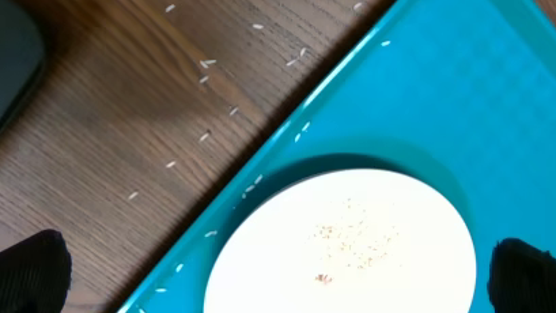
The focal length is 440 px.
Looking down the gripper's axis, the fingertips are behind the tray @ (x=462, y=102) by 19.5cm.
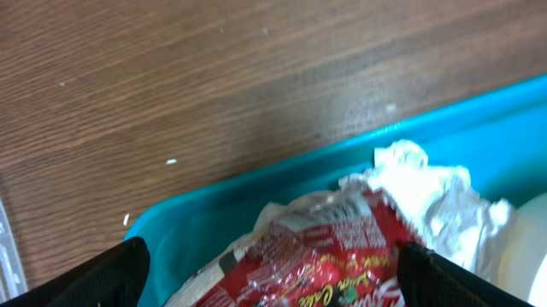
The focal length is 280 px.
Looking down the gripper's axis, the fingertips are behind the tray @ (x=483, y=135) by 6.2cm.
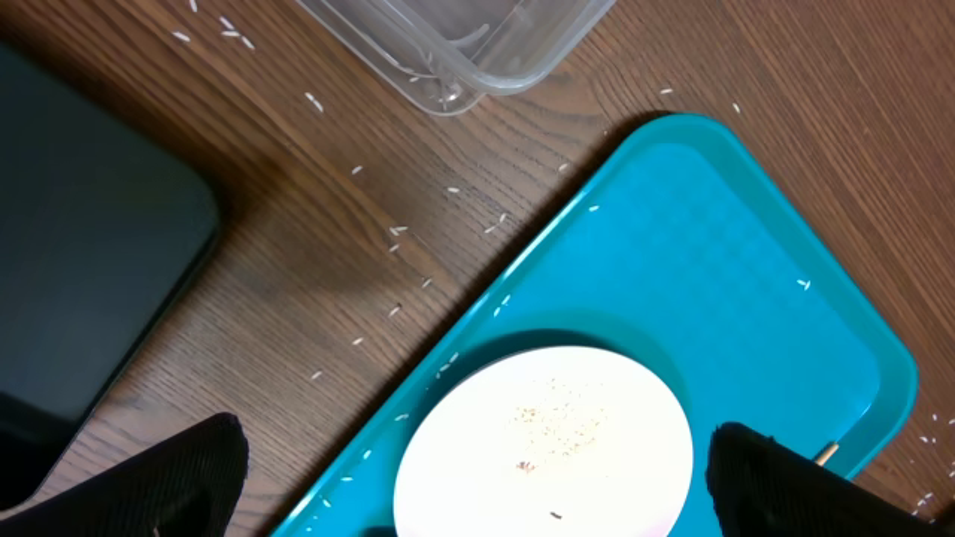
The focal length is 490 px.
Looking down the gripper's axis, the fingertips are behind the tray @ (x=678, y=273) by 19.4cm.
